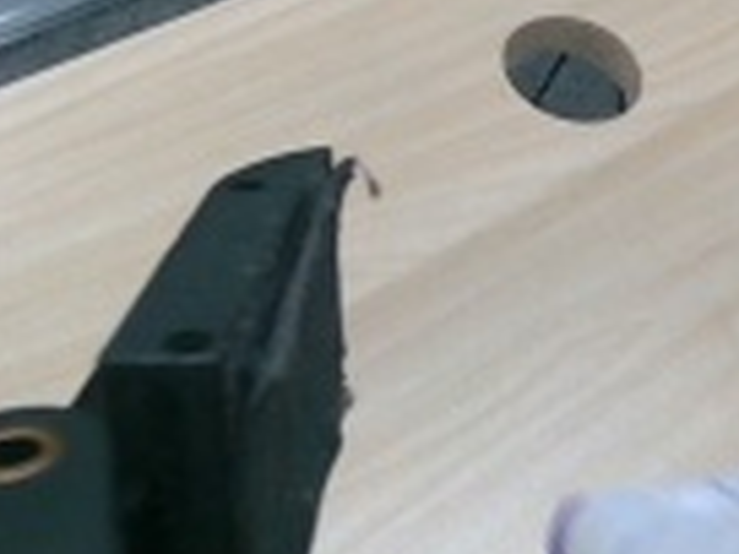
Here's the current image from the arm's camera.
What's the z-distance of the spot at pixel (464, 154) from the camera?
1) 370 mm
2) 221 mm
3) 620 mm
1) 370 mm
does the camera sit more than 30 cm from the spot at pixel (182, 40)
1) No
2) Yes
2) Yes
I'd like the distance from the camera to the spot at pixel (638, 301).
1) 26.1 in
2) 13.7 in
2) 13.7 in
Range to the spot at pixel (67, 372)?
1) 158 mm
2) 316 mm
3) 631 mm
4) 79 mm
2) 316 mm
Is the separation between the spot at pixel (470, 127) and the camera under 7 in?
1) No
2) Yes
1) No
